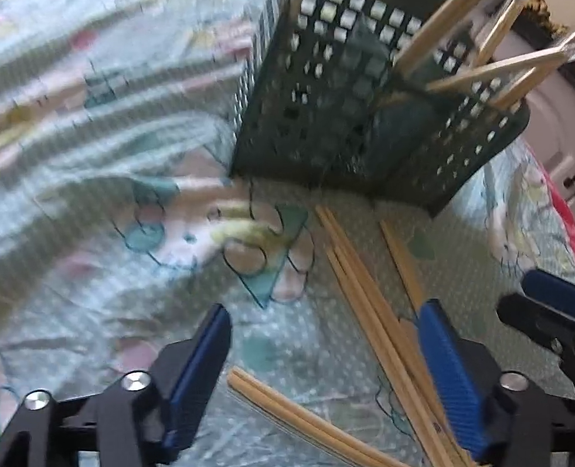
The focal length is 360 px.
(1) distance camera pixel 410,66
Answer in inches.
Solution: 6.3 in
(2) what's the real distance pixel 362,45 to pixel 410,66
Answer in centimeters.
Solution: 2.7 cm
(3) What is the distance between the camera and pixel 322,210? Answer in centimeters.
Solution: 22.6 cm
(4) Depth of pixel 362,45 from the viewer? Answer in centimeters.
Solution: 15.3 cm
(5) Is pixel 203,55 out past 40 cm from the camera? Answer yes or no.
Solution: no
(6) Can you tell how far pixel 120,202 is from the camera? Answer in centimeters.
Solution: 17.6 cm
